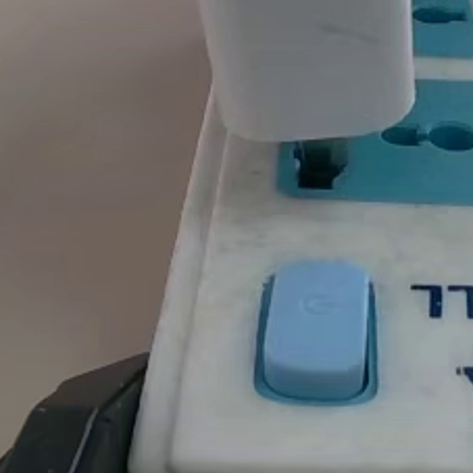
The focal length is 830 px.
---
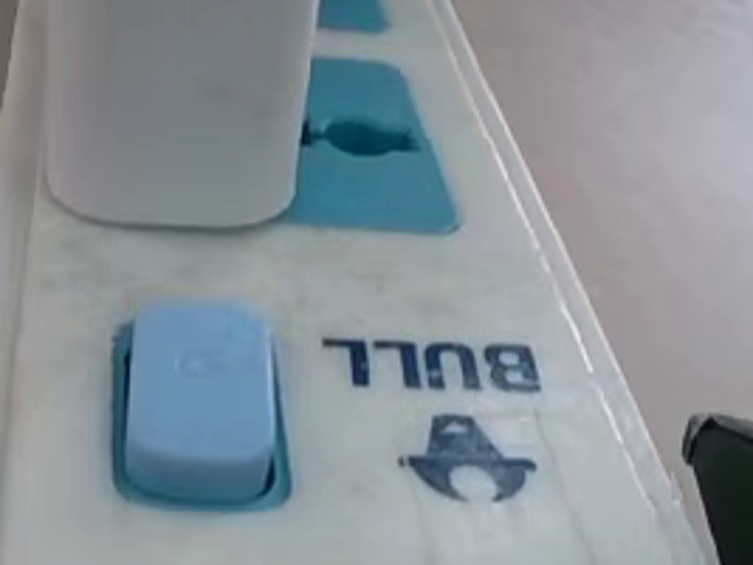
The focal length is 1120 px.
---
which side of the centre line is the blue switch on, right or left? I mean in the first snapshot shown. right
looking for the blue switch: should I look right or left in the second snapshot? left
